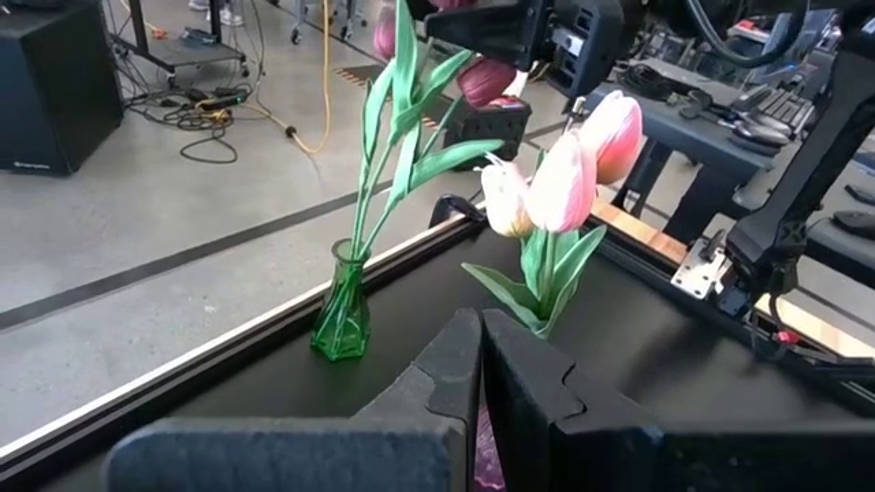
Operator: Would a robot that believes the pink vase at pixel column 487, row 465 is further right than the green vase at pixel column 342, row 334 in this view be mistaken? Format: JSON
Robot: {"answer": "no"}
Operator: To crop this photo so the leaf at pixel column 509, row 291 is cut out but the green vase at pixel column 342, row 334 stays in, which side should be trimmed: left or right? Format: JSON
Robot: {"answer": "right"}
